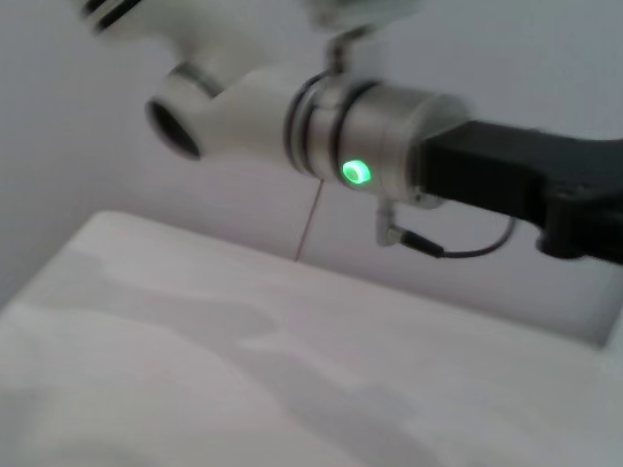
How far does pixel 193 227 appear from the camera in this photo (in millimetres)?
748

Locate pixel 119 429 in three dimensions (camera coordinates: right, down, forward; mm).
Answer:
(-111, 113, 403)

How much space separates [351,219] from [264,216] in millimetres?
95

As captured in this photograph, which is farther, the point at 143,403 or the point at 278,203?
the point at 278,203

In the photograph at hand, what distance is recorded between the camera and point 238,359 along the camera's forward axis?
0.523m

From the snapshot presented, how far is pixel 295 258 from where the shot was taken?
0.768 metres

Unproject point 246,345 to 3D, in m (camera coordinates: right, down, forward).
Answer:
(-0.052, 0.089, 0.548)

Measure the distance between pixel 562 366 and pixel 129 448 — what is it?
47.7 centimetres

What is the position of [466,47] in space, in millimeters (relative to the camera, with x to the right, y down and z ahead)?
(154, -185, 697)

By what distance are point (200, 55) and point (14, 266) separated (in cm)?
44.6

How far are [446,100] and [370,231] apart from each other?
0.401 metres

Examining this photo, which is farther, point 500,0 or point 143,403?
point 500,0

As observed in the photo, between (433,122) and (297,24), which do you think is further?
(297,24)

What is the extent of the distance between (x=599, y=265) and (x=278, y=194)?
363mm

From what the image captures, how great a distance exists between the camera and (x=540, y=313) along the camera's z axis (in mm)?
803

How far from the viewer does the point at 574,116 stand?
72.5 cm

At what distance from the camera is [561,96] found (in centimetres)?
71.8

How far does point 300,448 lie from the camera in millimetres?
446

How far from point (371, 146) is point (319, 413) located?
0.215 metres

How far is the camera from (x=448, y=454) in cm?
49.3

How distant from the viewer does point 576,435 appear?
0.577m
